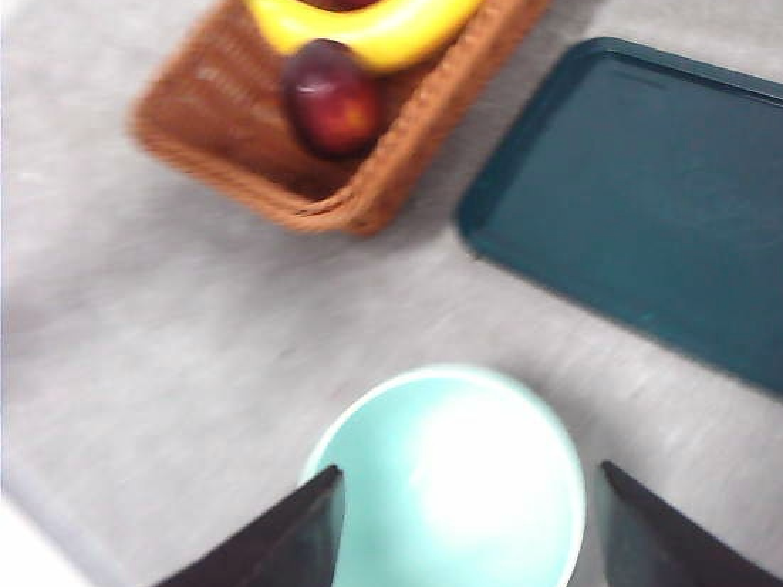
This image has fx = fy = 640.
- Give the two-axis move, ignoring depth, that centers the gripper on the bowl at column 448, row 518.
- 0.9 cm left, 12.5 cm down
- How far must the end effector move forward until its tips are level with the bowl at column 448, row 518?
- 15.3 cm
